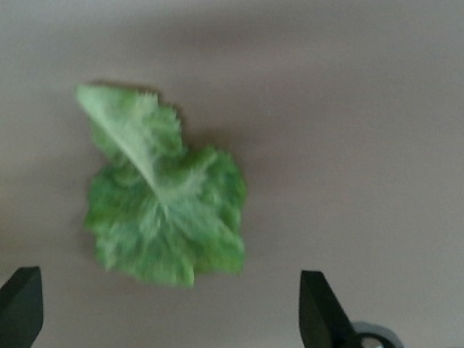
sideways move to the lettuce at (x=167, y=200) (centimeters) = 1.3 to the left
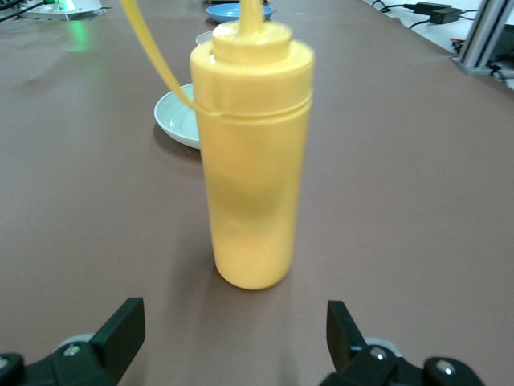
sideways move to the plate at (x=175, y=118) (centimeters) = 10.1 to the left
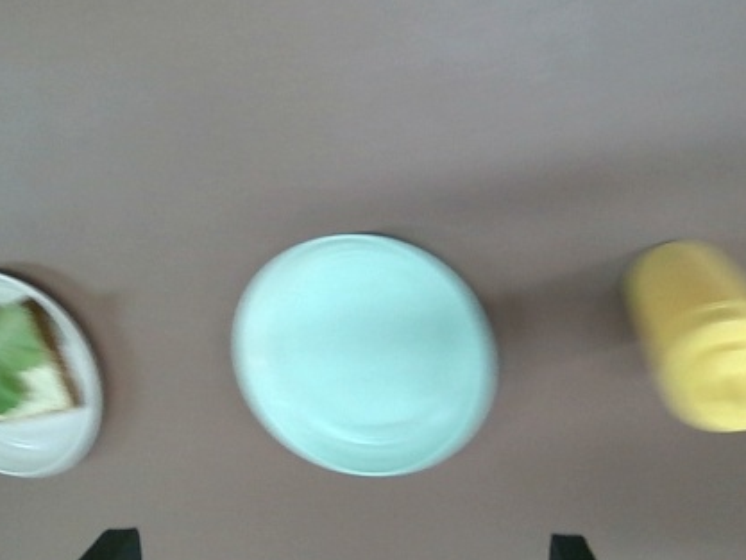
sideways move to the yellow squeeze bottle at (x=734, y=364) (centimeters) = 17.2 to the right
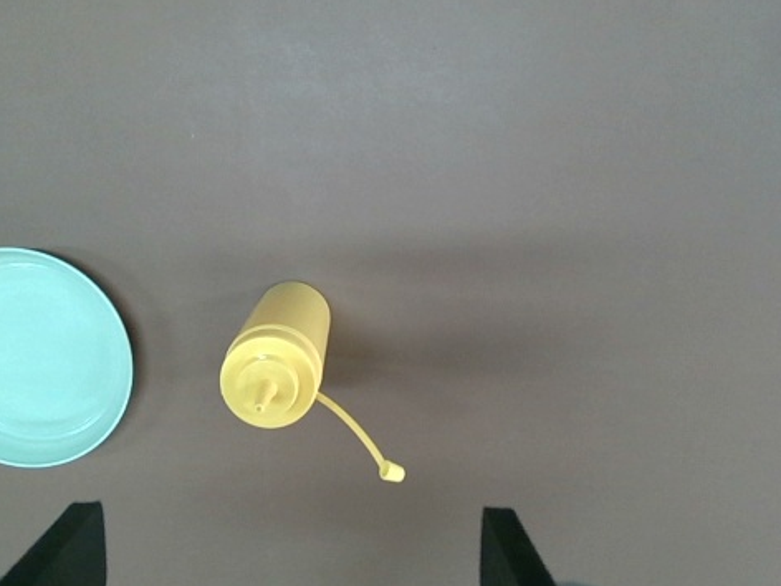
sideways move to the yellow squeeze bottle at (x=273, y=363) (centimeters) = 2.8 to the left
